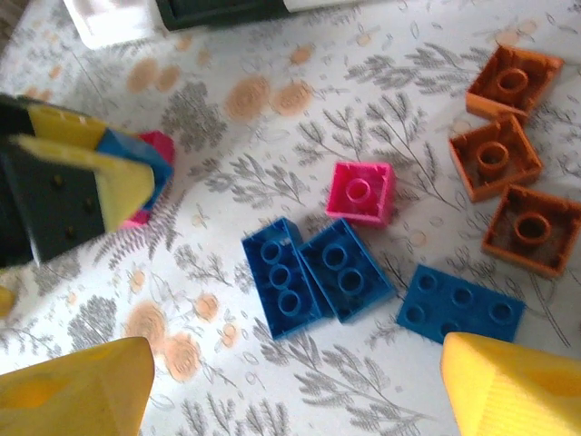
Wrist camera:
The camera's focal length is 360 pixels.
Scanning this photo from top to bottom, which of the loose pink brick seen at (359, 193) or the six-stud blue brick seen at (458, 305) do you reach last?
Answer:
The six-stud blue brick.
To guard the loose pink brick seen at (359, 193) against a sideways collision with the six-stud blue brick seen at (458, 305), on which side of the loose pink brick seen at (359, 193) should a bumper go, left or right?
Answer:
Right.
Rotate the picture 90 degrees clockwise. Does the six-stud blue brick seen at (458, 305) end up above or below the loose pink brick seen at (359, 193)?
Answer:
Below.
